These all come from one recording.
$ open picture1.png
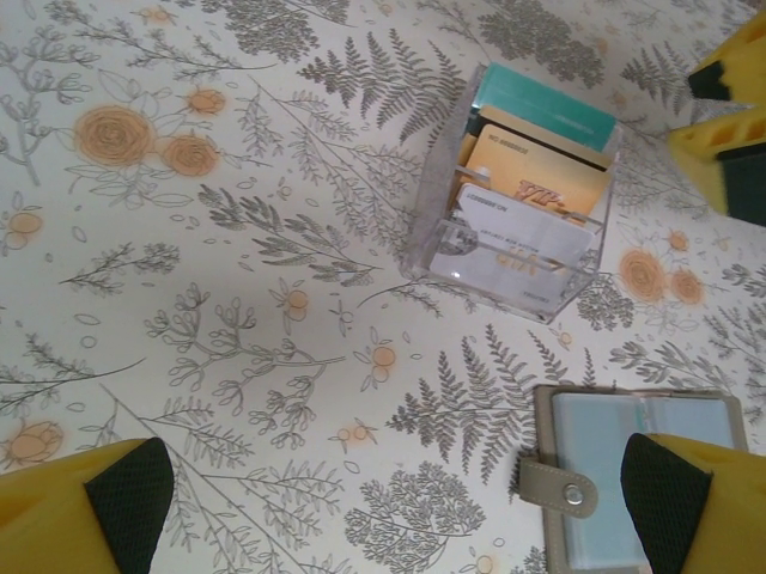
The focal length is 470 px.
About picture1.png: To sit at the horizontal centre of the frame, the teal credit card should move left.
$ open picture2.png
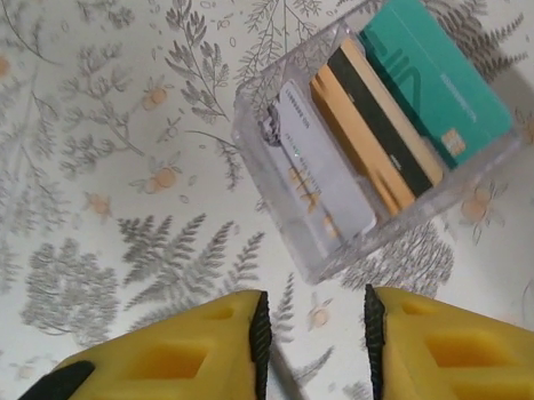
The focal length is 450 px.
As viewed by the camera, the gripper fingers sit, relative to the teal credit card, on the left.
